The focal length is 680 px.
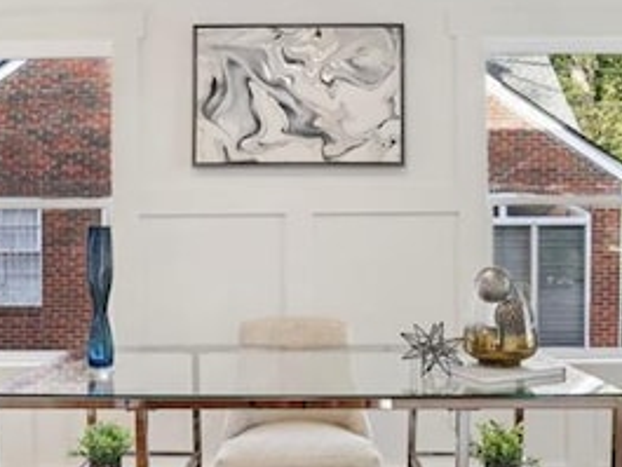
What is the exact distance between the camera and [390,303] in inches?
126

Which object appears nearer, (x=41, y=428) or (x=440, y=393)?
(x=440, y=393)

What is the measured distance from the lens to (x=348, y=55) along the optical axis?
10.4 feet

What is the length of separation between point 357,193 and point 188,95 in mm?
918

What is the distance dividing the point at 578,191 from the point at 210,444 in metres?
2.15

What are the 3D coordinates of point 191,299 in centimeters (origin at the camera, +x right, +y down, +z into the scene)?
(-56, 31, 317)

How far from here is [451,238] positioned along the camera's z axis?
10.5ft

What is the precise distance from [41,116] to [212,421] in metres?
1.70

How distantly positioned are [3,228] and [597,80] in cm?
299

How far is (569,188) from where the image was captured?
11.0ft

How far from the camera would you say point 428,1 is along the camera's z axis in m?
3.24

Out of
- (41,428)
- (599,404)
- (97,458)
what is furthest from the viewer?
(41,428)

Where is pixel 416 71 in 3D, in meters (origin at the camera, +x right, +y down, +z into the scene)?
(0.49, -0.75, 3.22)

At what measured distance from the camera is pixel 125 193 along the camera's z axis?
318cm

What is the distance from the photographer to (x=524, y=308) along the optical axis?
6.12 ft

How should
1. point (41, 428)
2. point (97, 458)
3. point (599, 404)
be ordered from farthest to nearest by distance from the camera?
point (41, 428) > point (97, 458) > point (599, 404)

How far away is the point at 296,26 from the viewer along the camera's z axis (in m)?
3.19

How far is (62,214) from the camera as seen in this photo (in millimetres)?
3317

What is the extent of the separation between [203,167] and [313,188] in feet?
1.72

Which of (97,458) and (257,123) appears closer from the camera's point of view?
(97,458)

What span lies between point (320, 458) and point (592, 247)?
1.93m

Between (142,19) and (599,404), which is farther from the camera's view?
(142,19)

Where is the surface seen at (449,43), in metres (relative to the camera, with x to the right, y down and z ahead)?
(0.65, -0.88, 3.23)
